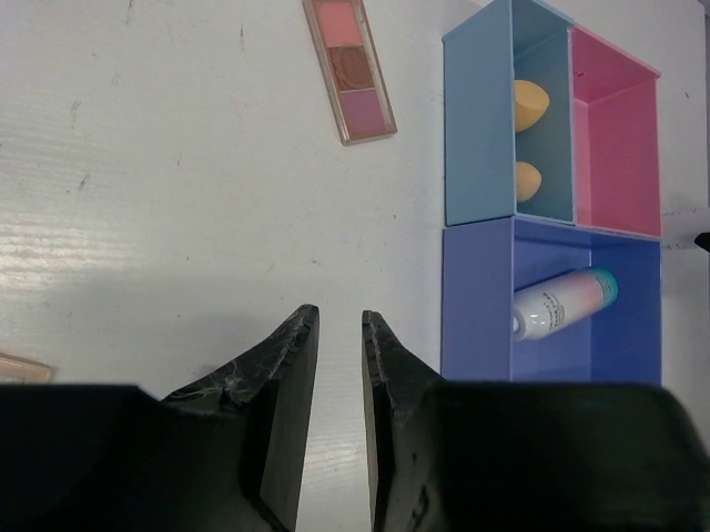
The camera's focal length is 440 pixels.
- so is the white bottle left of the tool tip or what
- nope
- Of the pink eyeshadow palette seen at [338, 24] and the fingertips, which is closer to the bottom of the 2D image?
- the fingertips
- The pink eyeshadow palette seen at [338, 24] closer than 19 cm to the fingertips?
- nope
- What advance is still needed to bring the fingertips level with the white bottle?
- 12.7 cm
